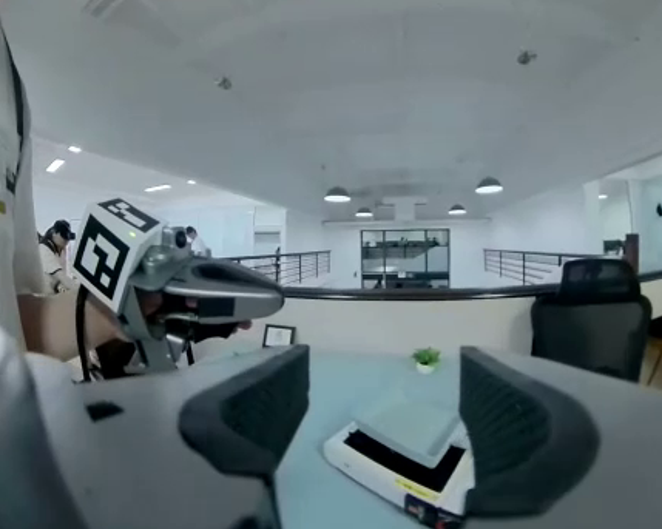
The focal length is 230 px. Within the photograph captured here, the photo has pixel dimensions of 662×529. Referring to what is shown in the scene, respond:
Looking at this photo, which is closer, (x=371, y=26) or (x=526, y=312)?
(x=526, y=312)

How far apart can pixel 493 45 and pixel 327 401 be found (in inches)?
143.47

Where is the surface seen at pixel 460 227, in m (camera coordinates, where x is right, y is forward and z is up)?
(4.387, 7.040, 1.190)

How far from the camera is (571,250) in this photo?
294.3cm

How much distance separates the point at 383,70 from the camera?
238.1cm

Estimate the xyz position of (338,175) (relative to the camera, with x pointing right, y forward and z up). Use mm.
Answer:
(151, 5848, 2338)

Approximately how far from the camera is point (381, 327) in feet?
3.280

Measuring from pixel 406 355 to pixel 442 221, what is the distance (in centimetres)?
739.0

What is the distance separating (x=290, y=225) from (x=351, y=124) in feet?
11.684

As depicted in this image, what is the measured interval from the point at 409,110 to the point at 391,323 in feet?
11.979

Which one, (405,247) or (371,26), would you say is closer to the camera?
(371,26)

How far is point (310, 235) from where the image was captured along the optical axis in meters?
7.629

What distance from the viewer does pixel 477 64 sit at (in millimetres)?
1940

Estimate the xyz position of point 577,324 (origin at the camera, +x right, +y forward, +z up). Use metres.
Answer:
(0.921, 0.591, -0.280)

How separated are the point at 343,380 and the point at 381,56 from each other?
3.307 metres

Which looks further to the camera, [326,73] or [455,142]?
[455,142]

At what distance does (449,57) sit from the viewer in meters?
1.964

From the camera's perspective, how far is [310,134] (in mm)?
4145

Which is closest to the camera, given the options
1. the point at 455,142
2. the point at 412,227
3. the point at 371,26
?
the point at 371,26

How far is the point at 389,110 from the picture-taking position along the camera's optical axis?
126.78 inches

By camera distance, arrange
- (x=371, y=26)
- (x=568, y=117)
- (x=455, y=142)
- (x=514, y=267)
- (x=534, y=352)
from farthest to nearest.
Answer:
(x=514, y=267) > (x=455, y=142) > (x=568, y=117) > (x=371, y=26) > (x=534, y=352)

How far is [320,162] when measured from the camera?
5296 mm

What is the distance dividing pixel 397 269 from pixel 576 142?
631.3 cm
